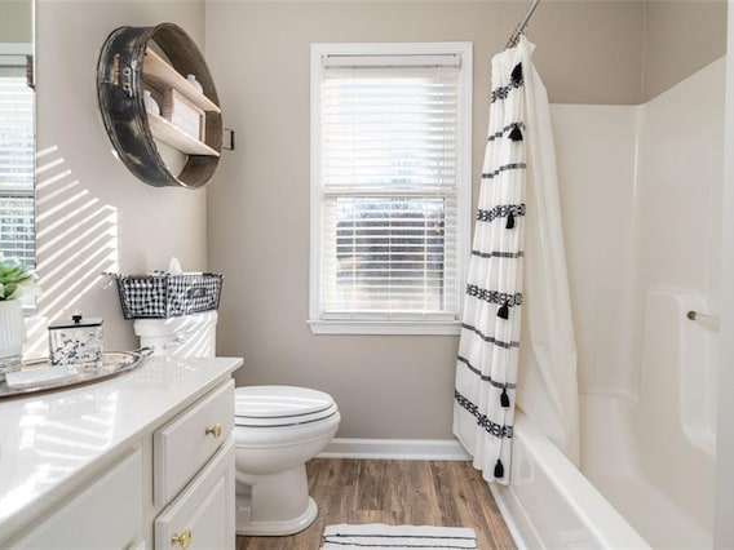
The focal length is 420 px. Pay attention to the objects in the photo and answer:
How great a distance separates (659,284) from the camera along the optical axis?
1875mm

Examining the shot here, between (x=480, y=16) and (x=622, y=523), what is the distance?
2222mm

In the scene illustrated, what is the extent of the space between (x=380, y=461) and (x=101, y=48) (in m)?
2.10

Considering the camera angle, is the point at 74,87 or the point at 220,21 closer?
the point at 74,87

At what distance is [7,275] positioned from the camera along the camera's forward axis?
882mm

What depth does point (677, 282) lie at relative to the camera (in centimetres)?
177

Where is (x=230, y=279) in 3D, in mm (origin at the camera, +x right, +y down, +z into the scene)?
(-718, 24, 2230)

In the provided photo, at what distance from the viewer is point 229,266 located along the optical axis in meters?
2.23

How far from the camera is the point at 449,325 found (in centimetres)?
215

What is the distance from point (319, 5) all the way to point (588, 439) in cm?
252

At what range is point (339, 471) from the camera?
2069mm

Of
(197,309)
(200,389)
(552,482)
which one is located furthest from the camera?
(197,309)

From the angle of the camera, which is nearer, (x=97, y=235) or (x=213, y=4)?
(x=97, y=235)

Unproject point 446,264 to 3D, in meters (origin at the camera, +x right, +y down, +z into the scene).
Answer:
(0.42, -0.06, 2.16)

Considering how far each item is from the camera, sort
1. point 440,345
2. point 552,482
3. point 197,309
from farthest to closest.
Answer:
point 440,345, point 197,309, point 552,482

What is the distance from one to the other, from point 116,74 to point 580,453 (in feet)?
7.78

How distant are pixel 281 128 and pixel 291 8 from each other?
2.00 ft

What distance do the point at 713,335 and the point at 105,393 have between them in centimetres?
197

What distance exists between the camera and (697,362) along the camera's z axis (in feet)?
5.26

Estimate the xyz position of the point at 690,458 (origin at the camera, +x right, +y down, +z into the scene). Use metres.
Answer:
(1.23, 0.70, 1.54)

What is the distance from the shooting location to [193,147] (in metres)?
1.83

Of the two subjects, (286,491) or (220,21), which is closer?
(286,491)

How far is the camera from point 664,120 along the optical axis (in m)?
1.87
